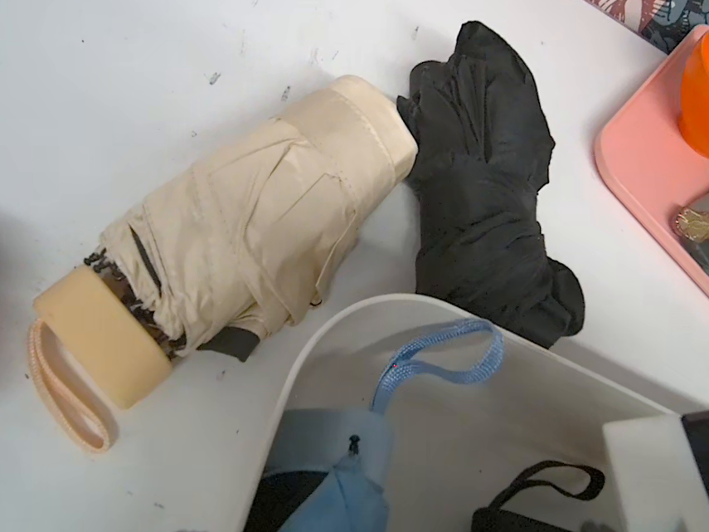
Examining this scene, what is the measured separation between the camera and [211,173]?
24.6 cm

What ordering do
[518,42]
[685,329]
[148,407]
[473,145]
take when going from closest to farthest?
[148,407] < [473,145] < [685,329] < [518,42]

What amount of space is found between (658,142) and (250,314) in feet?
1.15

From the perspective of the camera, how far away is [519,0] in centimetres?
44.0

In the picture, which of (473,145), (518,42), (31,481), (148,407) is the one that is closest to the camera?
(31,481)

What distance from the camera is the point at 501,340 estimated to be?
0.22 metres

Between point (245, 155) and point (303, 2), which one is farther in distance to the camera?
point (303, 2)

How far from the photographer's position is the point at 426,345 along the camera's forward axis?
0.23 m

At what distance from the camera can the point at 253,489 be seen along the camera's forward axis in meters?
0.17

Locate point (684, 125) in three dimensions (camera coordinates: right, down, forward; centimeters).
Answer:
(26.7, -10.6, 42.6)

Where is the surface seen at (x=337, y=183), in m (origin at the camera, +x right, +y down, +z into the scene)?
(-0.007, -0.036, 0.259)

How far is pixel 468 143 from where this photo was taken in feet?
0.93

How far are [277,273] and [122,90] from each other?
0.13m

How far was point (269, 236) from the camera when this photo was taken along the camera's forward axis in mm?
241

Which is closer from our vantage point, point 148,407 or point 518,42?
point 148,407

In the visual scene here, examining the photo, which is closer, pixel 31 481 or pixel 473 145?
pixel 31 481

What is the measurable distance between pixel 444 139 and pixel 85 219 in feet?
0.58

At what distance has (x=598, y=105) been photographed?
16.51 inches

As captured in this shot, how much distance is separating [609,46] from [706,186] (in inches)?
5.40

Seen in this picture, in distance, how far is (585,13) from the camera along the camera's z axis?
0.47 metres

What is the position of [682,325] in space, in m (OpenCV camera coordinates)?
(0.217, 0.036, 0.356)

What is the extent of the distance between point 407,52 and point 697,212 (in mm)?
240

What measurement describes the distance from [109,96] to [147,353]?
0.14 m
